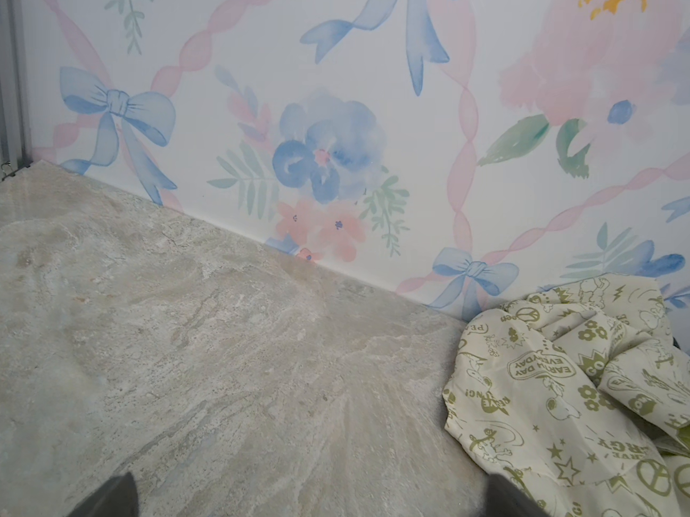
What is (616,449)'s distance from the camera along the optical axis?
37.4cm

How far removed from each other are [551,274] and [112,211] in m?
0.666

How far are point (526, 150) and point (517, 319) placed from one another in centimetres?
21.9

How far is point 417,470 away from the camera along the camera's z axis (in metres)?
0.353

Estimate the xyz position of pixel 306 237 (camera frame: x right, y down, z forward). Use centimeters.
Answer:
(-6.4, -2.9, 56.1)

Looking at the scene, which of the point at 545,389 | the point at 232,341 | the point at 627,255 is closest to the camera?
the point at 232,341

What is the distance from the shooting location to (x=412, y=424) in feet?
1.302

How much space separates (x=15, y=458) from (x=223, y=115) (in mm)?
398

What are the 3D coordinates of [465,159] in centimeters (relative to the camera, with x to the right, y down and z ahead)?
(16.0, -12.4, 52.4)

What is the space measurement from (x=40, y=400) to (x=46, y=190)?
27.7cm

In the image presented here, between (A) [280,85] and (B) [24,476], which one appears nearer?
(B) [24,476]

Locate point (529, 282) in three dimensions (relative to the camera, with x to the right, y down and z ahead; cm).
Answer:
(30.4, 4.1, 63.6)

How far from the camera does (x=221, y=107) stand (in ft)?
1.516

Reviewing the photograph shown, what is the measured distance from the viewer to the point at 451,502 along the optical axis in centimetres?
34.3

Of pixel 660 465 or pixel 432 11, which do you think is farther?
pixel 432 11

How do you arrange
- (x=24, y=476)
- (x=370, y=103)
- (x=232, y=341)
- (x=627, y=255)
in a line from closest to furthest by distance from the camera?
(x=24, y=476)
(x=232, y=341)
(x=370, y=103)
(x=627, y=255)

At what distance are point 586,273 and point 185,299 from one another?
0.623 meters

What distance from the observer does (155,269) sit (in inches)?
15.47

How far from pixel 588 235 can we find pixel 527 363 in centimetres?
24.8

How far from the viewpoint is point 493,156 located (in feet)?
1.721

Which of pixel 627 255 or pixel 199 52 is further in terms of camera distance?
pixel 627 255

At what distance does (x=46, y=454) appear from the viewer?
21.9cm

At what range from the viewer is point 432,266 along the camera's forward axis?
0.606 meters
